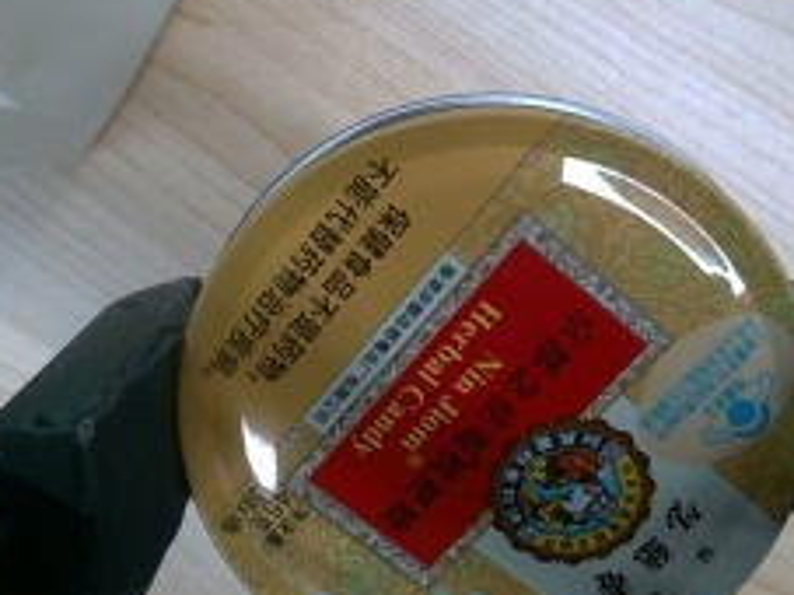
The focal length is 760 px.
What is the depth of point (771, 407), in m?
0.080
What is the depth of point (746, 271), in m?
0.077
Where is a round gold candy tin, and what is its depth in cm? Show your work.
Pixel: (494, 414)
Opposite edges: (239, 227), (751, 569)
Size in pixels = √((751 − 239)² + (569 − 227)²) = 616 px
True size ≈ 6.7 cm
Distance from the camera = focal length × true size ÷ size in pixels = 760 × 6.7 ÷ 616 = 8.3 cm
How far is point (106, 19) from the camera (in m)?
0.161
